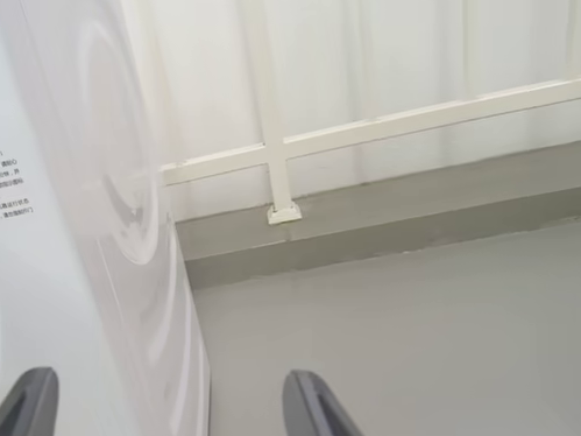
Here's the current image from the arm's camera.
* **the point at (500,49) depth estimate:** 1.41 metres
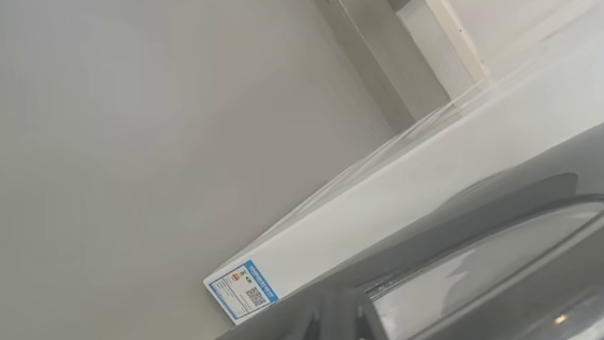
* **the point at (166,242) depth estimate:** 0.81 metres
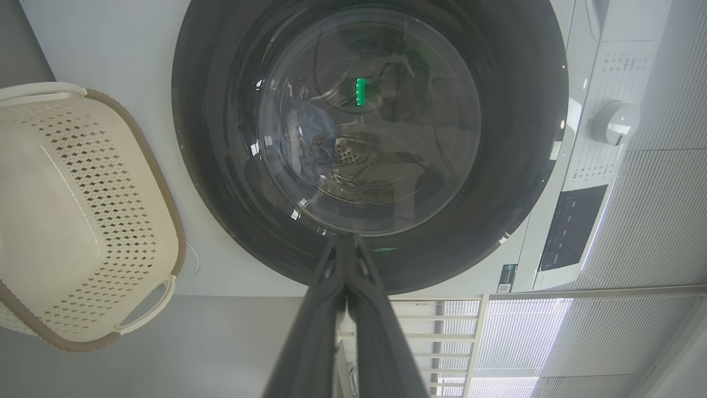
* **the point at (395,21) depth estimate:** 0.32 metres
